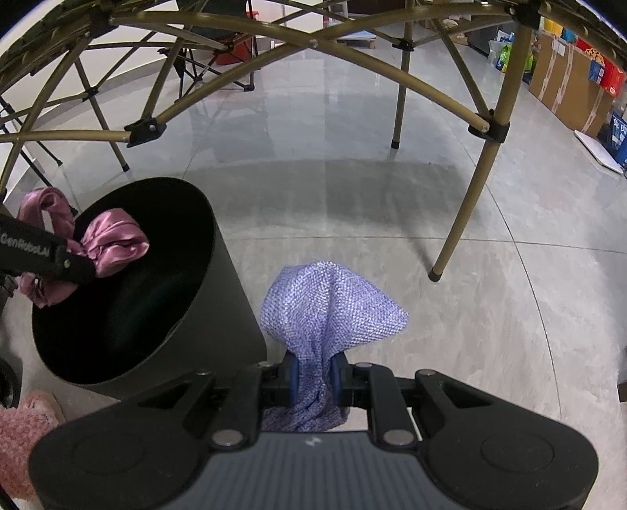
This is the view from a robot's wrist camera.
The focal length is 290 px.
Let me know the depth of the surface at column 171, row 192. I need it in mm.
approx. 275 mm
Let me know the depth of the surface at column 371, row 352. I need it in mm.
approx. 454 mm
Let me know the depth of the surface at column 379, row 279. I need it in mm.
approx. 523 mm
